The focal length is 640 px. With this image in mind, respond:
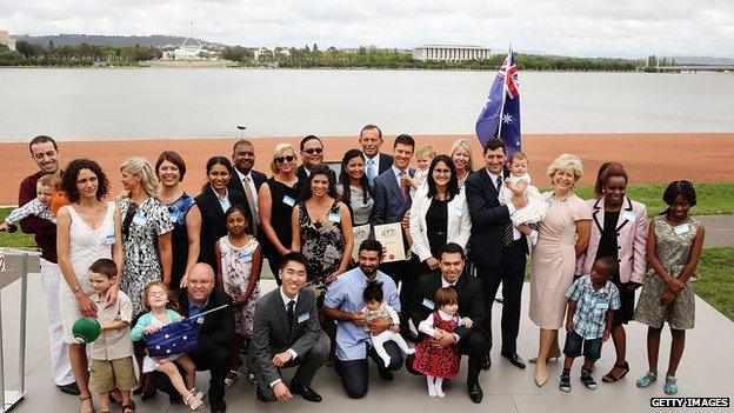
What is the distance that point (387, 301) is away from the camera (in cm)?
558

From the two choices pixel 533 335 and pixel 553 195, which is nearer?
pixel 553 195

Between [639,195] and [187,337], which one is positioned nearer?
[187,337]

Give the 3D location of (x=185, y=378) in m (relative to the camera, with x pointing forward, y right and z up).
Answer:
(5.11, -1.44, -1.37)

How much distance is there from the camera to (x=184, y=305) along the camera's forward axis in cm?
520

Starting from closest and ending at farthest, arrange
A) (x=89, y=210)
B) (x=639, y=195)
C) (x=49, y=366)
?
(x=89, y=210) → (x=49, y=366) → (x=639, y=195)

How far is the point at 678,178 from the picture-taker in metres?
19.8

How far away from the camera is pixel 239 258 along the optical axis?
17.9ft

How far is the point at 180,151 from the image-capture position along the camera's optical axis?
88.1ft

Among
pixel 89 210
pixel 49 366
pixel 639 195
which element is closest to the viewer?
pixel 89 210

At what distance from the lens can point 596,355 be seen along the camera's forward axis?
544cm

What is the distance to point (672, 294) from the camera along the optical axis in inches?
204

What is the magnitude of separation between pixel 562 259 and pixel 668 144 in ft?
91.3

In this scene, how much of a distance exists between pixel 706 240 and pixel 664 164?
563 inches

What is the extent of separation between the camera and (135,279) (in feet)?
17.1

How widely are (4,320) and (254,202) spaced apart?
3.12 m

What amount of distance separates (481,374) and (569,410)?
0.86m

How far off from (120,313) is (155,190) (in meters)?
1.01

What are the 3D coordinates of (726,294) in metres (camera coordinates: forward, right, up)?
(7.77, 4.35, -1.07)

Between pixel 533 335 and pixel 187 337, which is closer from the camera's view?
pixel 187 337

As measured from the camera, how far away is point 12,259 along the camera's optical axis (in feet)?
23.7

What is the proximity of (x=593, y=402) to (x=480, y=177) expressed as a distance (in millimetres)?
2084

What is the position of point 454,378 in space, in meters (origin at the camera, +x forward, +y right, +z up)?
(5.64, 0.77, -1.51)
